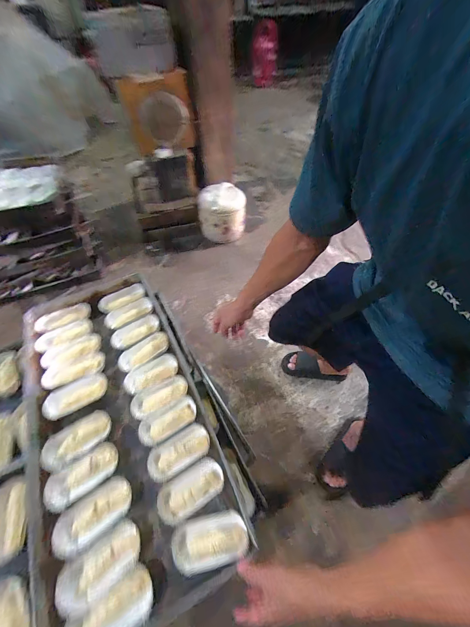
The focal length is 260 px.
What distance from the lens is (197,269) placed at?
4.870ft

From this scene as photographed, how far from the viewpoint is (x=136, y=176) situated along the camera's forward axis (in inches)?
66.26

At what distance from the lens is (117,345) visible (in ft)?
2.578

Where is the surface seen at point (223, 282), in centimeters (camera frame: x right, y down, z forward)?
(-5.9, -16.3, 134.8)

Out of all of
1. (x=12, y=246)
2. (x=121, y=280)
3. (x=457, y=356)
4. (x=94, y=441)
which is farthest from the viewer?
(x=12, y=246)

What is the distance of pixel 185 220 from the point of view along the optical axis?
60.18 inches

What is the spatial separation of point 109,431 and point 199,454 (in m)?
0.235

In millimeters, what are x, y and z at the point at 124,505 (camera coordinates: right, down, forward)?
(-230, 402, 537)

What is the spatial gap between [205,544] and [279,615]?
0.175 meters

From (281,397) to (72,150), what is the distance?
2428mm

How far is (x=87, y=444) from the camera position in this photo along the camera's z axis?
2.009ft

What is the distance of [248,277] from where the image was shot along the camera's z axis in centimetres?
135.5

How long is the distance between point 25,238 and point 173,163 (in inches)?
32.09

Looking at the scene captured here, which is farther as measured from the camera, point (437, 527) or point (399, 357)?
point (399, 357)

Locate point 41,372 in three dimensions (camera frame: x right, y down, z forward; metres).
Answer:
(-0.540, 0.164, 0.716)

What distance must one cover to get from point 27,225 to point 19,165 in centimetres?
31.5

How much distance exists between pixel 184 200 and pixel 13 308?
1.050 metres

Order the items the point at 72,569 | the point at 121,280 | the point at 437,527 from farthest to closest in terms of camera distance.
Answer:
1. the point at 121,280
2. the point at 72,569
3. the point at 437,527

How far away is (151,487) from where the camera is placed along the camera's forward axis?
577 millimetres

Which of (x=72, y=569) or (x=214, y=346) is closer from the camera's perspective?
(x=72, y=569)

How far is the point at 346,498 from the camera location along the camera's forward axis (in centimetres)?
81.6

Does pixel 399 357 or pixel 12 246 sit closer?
pixel 399 357

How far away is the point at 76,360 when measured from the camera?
746 millimetres
